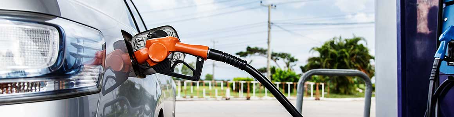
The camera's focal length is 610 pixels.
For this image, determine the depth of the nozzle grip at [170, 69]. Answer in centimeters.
197.6 cm.
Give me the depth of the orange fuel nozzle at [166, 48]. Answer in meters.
1.971 m.
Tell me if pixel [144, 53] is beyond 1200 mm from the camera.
Yes.
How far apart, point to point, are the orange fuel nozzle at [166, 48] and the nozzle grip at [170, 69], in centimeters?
6.7 cm.
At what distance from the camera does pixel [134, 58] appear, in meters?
1.976 m.
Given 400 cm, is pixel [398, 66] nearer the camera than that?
Yes.
